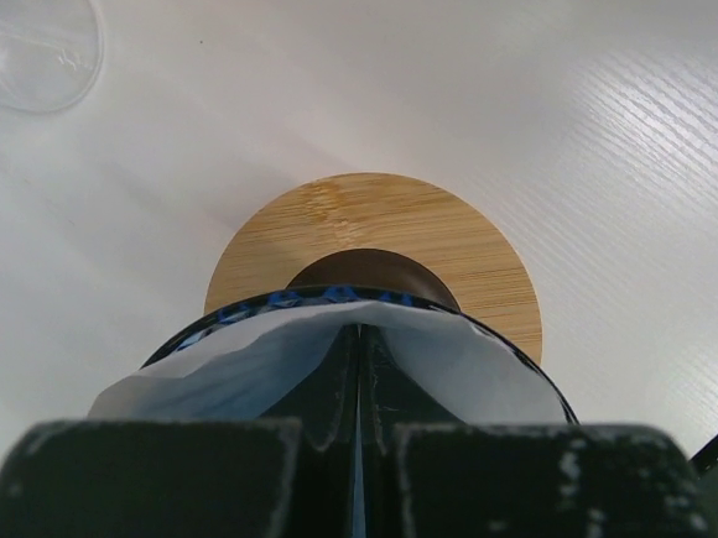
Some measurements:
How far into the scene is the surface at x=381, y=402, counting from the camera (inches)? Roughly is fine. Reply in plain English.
The surface at x=381, y=402 is at a depth of 3 inches.
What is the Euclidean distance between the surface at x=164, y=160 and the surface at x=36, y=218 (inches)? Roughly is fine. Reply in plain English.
From the surface at x=164, y=160 to the surface at x=36, y=218 it is 4 inches.
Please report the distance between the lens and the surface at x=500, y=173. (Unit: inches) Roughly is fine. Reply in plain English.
The photo places the surface at x=500, y=173 at a depth of 11 inches.
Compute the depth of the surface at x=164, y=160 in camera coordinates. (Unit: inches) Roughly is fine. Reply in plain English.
Relative to the camera, the surface at x=164, y=160 sits at a depth of 12 inches.
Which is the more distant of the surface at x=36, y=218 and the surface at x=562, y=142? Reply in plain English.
From the camera's viewpoint, the farther of the surface at x=36, y=218 and the surface at x=562, y=142 is the surface at x=36, y=218.
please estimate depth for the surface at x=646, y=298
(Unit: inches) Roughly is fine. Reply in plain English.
Measured from the camera, the surface at x=646, y=298 is 11 inches away.
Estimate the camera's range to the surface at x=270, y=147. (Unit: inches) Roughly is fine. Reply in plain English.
Along the camera's viewing axis, the surface at x=270, y=147 is 12 inches out.
